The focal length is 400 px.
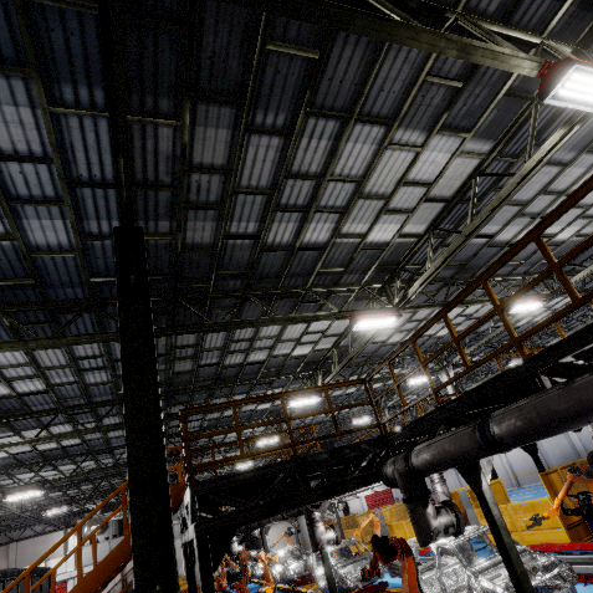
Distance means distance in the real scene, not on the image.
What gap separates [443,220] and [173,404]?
14244 mm

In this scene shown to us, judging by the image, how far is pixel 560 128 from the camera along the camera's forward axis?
7324 mm

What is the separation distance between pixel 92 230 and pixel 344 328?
33.1ft

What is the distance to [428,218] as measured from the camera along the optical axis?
34.8ft

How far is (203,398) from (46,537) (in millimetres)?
30983

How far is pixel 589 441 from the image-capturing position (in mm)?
28622

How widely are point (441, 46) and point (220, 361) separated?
41.8 ft

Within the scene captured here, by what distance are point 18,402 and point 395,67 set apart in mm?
15381

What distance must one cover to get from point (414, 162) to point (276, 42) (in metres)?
3.98

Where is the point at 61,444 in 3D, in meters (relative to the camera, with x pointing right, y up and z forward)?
(-11.09, -7.04, 19.35)

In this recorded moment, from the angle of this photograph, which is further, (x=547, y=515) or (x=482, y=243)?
(x=482, y=243)

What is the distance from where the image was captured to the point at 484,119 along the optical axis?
797cm

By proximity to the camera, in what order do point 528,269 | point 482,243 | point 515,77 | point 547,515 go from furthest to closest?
point 528,269
point 482,243
point 547,515
point 515,77

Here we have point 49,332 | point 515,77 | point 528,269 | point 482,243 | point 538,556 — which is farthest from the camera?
point 528,269

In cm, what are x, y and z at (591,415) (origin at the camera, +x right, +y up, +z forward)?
(299, -121, 383)

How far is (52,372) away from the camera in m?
12.9

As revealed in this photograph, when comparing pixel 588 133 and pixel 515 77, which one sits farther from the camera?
pixel 588 133

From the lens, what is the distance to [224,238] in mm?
9194

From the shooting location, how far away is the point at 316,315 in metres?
11.6

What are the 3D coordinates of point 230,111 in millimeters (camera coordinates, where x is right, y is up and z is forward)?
(-1051, 3007, 6633)

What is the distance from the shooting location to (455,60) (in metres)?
6.76

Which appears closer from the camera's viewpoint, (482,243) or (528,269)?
(482,243)

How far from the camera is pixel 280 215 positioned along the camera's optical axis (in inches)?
358
